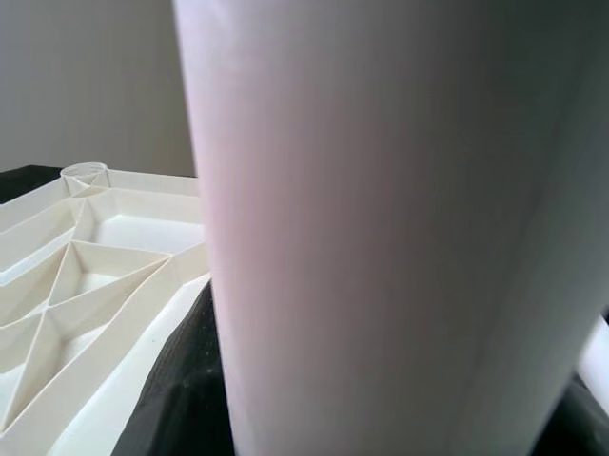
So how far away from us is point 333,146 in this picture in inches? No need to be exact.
2 in
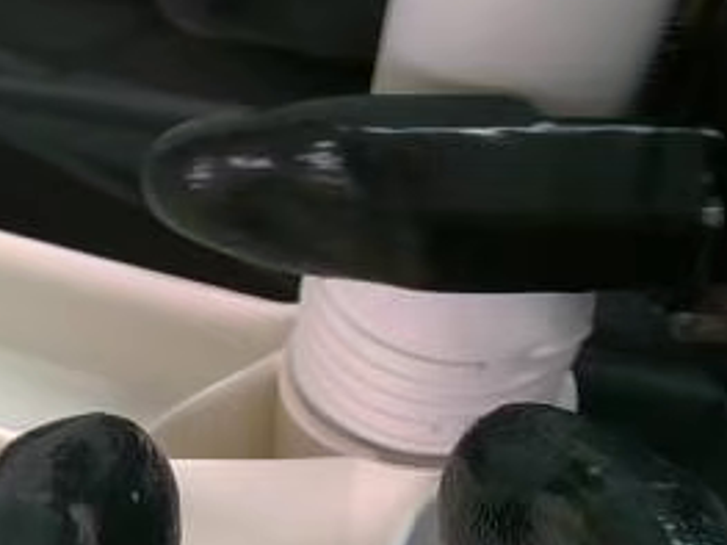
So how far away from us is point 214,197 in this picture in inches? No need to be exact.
6 in
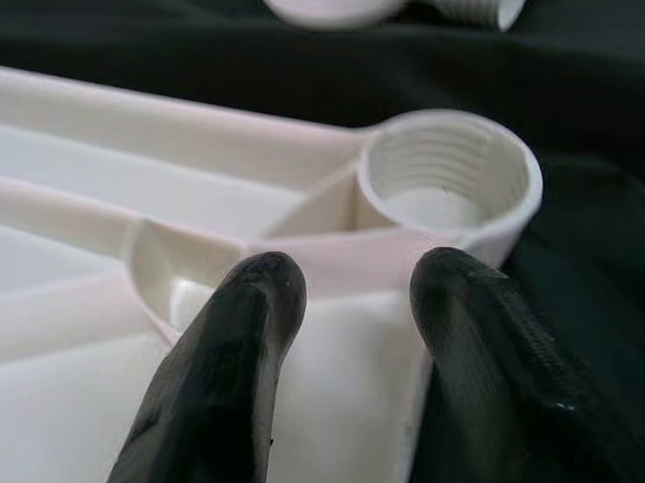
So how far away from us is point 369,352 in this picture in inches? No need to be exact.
5 in
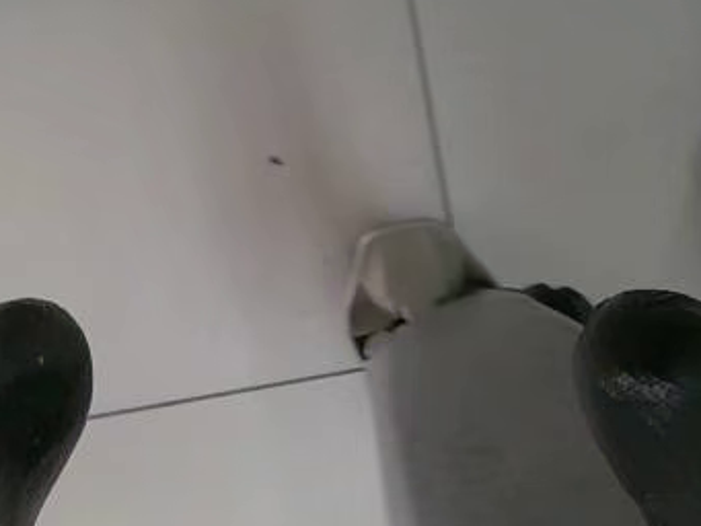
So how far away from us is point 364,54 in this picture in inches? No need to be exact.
24 in
